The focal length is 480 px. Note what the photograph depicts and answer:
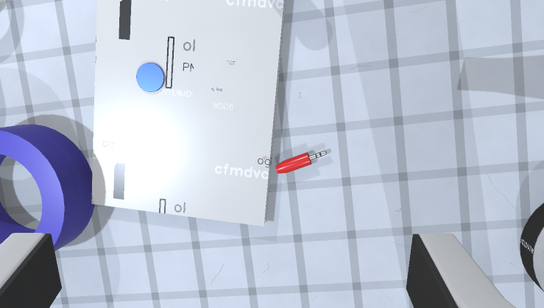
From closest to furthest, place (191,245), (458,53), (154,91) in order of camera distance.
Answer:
(458,53) → (154,91) → (191,245)

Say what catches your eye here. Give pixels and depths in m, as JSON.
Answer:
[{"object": "book", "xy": [199, 100], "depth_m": 0.378}, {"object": "plug", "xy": [297, 162], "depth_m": 0.376}, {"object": "coin", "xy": [150, 77], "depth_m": 0.379}]

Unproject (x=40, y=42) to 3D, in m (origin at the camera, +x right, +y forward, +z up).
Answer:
(-0.193, 0.402, 0.093)

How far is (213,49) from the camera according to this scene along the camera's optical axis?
0.370m

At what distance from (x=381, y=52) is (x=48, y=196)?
27.6cm

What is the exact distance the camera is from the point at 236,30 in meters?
0.366

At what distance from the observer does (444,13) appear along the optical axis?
354 mm

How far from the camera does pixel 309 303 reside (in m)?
0.402

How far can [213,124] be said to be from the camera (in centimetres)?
37.9

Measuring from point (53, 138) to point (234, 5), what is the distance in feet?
0.599

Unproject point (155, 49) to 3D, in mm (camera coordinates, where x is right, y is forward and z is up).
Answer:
(-91, 377, 81)

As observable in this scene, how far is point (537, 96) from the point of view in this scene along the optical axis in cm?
35.4

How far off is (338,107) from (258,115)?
6.2 cm

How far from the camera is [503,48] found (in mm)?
352

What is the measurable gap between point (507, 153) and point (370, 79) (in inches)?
4.54

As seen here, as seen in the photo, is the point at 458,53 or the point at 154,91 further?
the point at 154,91

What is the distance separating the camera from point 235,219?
15.27 inches

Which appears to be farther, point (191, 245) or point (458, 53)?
point (191, 245)
